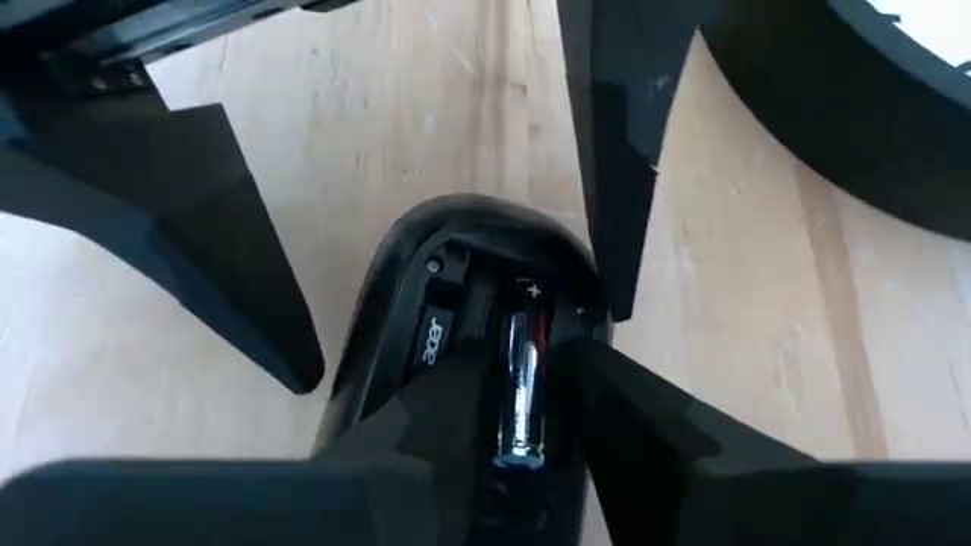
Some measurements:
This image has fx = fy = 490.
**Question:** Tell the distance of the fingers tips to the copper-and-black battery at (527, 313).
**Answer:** approximately 1.8 centimeters

